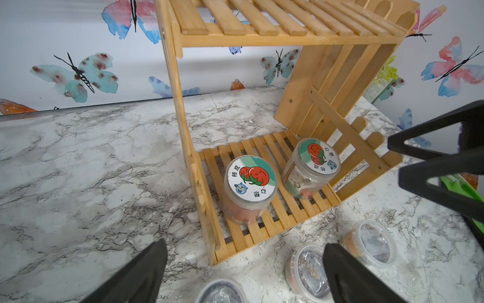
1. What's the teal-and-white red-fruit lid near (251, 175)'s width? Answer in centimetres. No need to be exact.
8
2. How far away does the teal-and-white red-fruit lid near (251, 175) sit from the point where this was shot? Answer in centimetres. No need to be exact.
26
